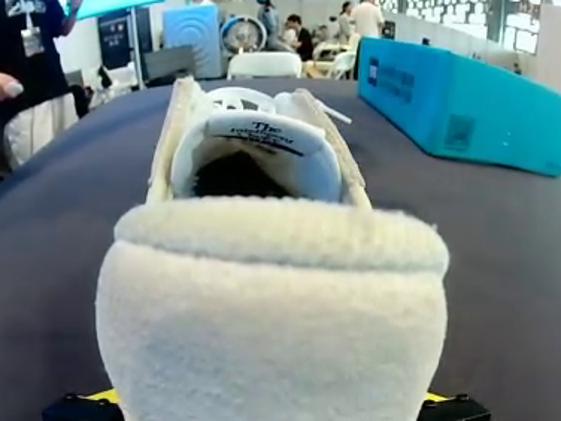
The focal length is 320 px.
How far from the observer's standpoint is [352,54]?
7.478ft

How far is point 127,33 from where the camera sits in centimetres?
371.9

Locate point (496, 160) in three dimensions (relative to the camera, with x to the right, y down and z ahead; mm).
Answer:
(308, -86, 373)

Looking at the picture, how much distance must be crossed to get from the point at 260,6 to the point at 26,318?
3542 millimetres

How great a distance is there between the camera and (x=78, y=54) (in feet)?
10.54

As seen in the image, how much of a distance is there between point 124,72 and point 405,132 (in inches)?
163.29

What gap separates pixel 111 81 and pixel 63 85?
2837 millimetres

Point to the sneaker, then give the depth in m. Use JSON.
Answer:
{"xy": [269, 347], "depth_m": 0.047}

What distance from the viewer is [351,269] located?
0.168 feet

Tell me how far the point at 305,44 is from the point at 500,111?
4.13 m

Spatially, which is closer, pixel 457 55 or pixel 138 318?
pixel 138 318

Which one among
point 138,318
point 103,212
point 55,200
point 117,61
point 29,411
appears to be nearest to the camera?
point 138,318

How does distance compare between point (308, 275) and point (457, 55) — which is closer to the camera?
point (308, 275)

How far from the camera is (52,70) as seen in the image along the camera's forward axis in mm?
944

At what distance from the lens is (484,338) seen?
146 mm

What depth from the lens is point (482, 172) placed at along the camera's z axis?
0.35 meters

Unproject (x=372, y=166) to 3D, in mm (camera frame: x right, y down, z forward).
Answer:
(100, -50, 333)

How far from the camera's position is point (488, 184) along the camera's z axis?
320 millimetres
